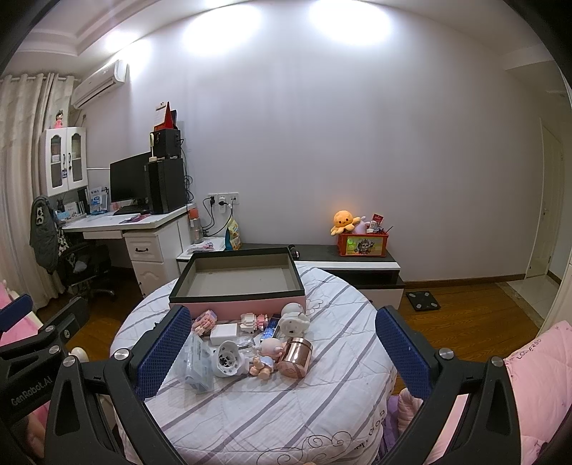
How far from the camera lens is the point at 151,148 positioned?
1.21 metres

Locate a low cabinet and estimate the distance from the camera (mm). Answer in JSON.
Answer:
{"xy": [350, 266], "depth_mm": 1298}

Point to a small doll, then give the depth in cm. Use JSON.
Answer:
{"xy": [264, 359], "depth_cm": 30.6}

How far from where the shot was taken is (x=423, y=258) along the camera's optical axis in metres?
1.59

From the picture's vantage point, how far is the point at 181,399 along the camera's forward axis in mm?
240

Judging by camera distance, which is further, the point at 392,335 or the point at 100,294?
the point at 100,294

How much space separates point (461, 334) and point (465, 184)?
47.44 inches

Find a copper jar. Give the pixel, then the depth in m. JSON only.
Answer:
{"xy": [296, 357], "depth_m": 0.291}

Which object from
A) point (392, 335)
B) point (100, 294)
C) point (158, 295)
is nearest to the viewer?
point (392, 335)

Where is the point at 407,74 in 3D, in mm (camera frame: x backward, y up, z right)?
(-1095, 1303, 964)

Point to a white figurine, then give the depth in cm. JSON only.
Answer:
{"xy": [293, 320], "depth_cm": 36.9}

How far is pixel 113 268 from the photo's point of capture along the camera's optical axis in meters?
1.98

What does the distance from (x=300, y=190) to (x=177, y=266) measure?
1015 millimetres

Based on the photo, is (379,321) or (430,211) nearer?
(379,321)

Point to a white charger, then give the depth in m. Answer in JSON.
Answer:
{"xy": [224, 332], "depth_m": 0.367}

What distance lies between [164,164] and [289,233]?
3.350 feet

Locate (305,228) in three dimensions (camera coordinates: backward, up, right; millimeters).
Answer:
(-1615, 126, 177)

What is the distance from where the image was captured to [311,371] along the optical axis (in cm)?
30.3

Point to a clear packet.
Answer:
(196, 359)

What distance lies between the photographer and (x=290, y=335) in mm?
378

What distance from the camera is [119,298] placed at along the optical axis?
156.3 cm

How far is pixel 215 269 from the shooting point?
24.55 inches

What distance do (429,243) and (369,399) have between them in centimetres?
172.9
